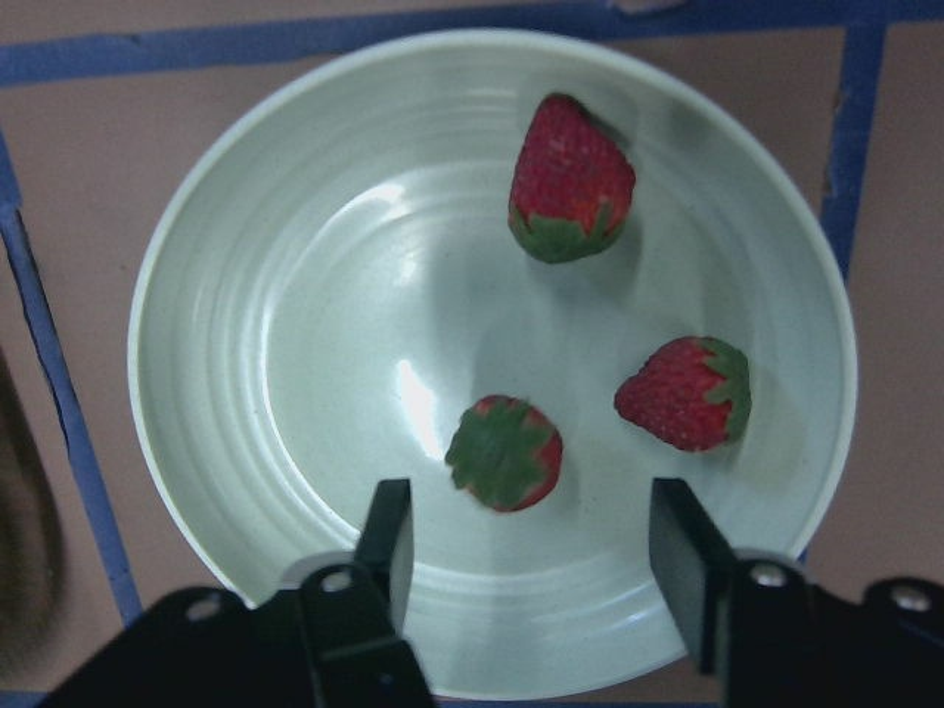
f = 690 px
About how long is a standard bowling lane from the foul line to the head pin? About 18 metres (60 feet)
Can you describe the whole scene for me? A round, pale green dish holding three strawberries sits on a brownish surface marked with strips of blue tape. Two dark gripper fingers reach in from the bottom of the view. Part of a dark brown object shows at the left edge.
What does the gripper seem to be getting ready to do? Pick up or place fruit
In the picture from the camera on the wrist, what's the up/down difference between the pale green plate seen at (223, 339) and the gripper's direction line? Up 34 millimetres.
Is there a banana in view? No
